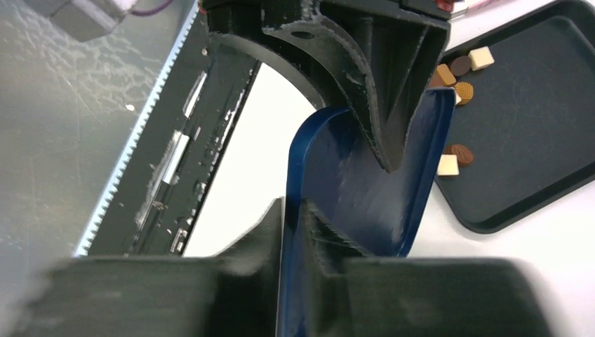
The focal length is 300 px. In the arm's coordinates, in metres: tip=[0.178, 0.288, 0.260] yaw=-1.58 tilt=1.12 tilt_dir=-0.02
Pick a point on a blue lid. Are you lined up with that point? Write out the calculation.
Blue lid: at (370, 200)
Spot straight below the gripper: (292, 203)
Error right in the image ≈ 0.053 m
Error up in the image ≈ 0.009 m
Image right, in the arm's axes = (cos(yaw), sin(yaw)) = (cos(-1.58), sin(-1.58)) = (-0.009, -1.000)
Image up, in the arm's axes = (-sin(yaw), cos(yaw)) = (1.000, -0.009)
Move = error right × image right + error up × image up = 0.053 × (-0.009, -1.000) + 0.009 × (1.000, -0.009) = (0.009, -0.053) m
Target = tip + move = (0.178, 0.288) + (0.009, -0.053) = (0.187, 0.235) m
Length of the move = √(0.009² + (-0.053)²) = 0.054 m
Lined up (within 0.02 m)? 0.054 ≥ 0.02, so no
